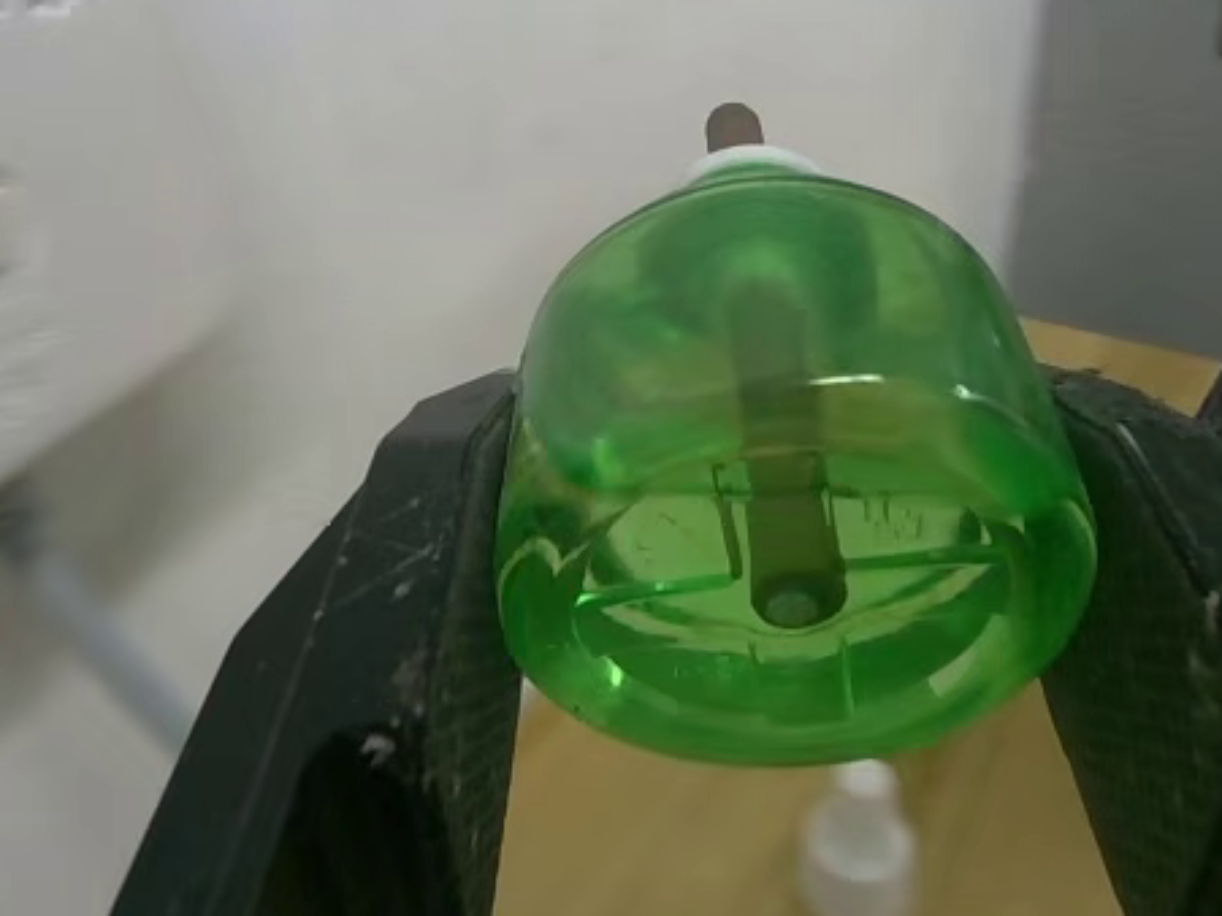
[request] Measuring in pixels up from the bottom edge of the photo, is the green bottle at [795, 524] at a greater height than the white cap at [860, 849]?
[reply] yes
[request] Treating the picture as a map oriented with south at the top, which is further south: the green bottle at [795, 524] or the white cap at [860, 849]?
[reply] the green bottle
